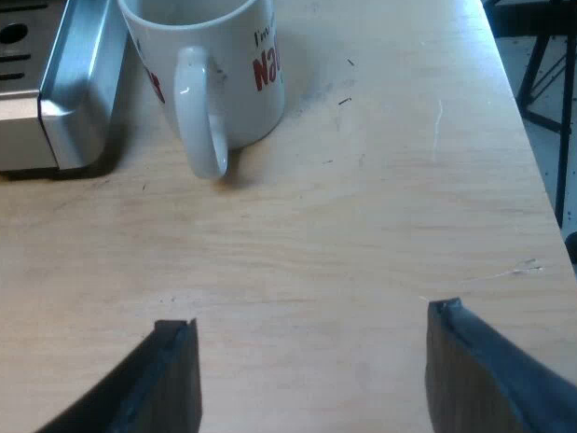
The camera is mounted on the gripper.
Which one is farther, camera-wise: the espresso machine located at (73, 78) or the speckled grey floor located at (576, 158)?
the speckled grey floor
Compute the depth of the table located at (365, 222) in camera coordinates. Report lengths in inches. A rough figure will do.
13in
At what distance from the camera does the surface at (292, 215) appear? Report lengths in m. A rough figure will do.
0.34m
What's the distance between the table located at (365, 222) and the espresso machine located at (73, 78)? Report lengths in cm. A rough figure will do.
19cm
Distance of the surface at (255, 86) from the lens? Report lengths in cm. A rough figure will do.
33cm
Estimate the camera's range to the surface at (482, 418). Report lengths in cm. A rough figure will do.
9cm
